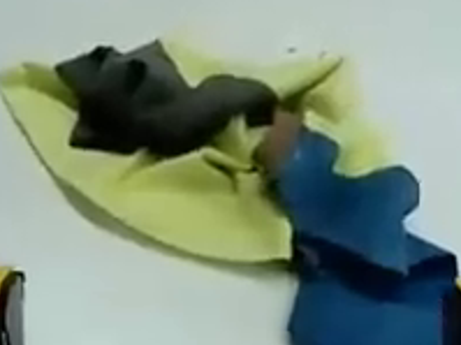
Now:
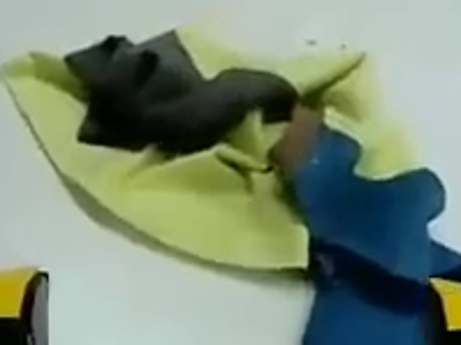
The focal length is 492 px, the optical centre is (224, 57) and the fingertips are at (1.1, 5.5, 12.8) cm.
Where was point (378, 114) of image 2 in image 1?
[356, 116]
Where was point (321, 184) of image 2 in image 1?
[303, 182]
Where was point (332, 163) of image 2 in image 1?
[313, 162]
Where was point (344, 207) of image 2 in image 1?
[324, 202]
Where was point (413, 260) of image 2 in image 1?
[388, 251]
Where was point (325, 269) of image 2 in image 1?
[310, 260]
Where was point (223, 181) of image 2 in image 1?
[211, 181]
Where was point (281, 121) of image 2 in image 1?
[263, 124]
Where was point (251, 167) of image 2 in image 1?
[236, 168]
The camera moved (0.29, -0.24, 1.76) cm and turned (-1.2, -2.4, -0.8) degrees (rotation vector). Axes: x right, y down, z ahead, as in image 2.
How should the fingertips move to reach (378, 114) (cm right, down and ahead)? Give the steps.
In image 1: (356, 116)
Lens distortion: small
With the camera's turn undone = (356, 116) rotated by (1.2, 2.4, 0.8) degrees = (377, 108)
Parallax in y = 108 - 114 = -6 px, too small to triangulate
Depth by eye: about 30.0 cm
Right of the camera: about 9.8 cm
Down from the camera: about 3.6 cm
From the fingertips = (right, down, depth) - fingertips = (9.8, 3.6, 30.0) - (1.1, 5.5, 12.8) = (8.7, -1.9, 17.2) cm
Is that point where the fingertips would close? no
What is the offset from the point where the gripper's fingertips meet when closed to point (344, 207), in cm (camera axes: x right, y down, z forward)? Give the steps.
In image 1: (324, 202)
Lens distortion: too large to triangulate
Depth by eye: about 25.1 cm
Right of the camera: about 6.5 cm
Down from the camera: about 8.1 cm
From the fingertips = (right, down, depth) - fingertips = (6.5, 8.1, 25.1) - (1.1, 5.5, 12.8) = (5.4, 2.6, 12.3) cm
Is that point where the fingertips would close? no
